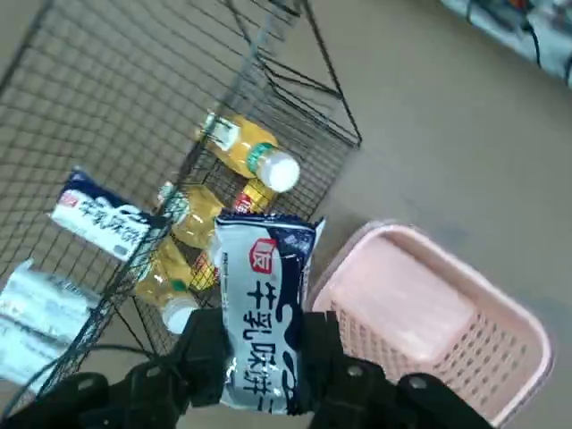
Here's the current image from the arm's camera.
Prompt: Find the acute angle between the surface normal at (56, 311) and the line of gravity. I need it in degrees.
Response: 11

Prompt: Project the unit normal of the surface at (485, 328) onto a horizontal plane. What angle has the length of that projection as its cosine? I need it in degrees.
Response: 5

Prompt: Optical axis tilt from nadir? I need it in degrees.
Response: 7

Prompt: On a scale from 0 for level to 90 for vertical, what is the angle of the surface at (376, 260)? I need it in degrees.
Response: 0

